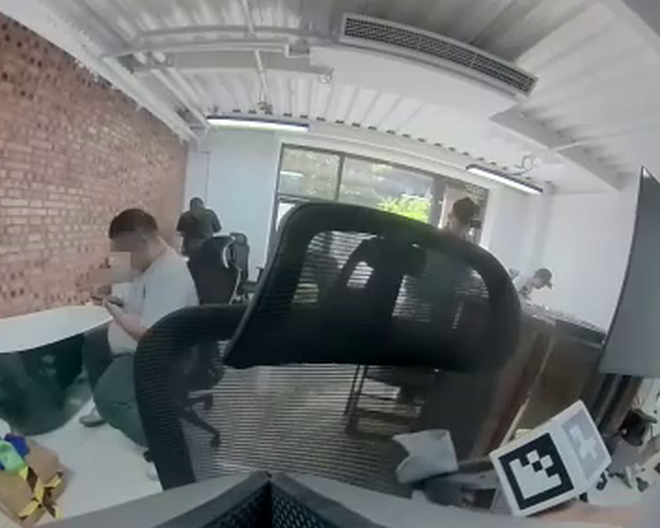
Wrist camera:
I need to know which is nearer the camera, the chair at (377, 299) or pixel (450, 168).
chair at (377, 299)
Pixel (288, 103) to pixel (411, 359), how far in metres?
3.86
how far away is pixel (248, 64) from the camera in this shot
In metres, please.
2.28
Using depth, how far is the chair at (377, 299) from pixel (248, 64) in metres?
2.80
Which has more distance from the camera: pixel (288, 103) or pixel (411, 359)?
pixel (288, 103)
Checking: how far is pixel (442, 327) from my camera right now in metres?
0.31
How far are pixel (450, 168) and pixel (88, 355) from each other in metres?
4.99
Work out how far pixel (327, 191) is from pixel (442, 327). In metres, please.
4.23
